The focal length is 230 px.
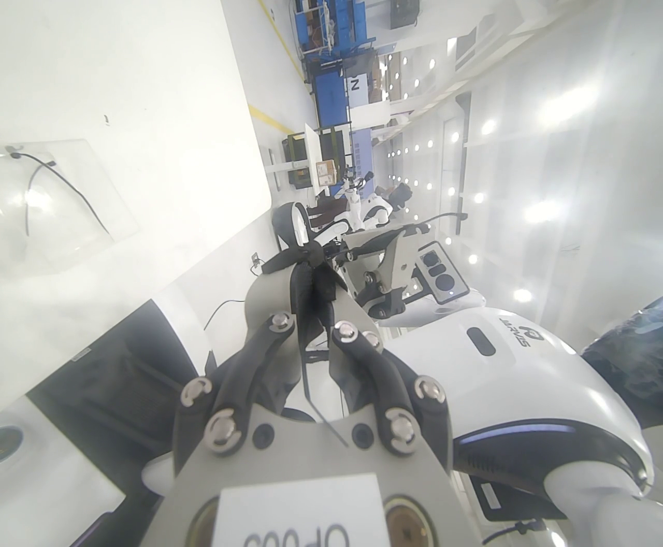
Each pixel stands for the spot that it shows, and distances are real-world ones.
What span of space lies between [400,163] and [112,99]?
7.66 metres

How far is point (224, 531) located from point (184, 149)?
19.61 inches

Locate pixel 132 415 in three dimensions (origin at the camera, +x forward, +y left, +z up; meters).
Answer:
(0.587, 0.473, -0.366)

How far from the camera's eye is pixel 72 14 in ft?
0.83

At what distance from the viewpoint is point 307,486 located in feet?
0.17

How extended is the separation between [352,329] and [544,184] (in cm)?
558.6

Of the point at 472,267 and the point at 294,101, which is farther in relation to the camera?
the point at 472,267

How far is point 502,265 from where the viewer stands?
15.814ft

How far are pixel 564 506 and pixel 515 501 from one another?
0.15m

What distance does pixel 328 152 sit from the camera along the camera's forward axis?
3202 mm

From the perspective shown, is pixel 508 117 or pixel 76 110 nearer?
pixel 76 110

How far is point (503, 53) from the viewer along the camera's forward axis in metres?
4.14

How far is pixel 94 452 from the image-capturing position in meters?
0.49

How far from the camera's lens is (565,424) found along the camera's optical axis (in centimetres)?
30.9

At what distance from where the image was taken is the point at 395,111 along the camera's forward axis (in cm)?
603.0

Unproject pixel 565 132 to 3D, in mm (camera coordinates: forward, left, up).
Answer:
(3545, -3788, 2140)

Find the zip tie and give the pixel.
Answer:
[310,399]

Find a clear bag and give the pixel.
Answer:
(61, 233)

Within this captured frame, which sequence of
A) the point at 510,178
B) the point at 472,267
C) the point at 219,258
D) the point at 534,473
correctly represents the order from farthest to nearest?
the point at 472,267, the point at 510,178, the point at 219,258, the point at 534,473
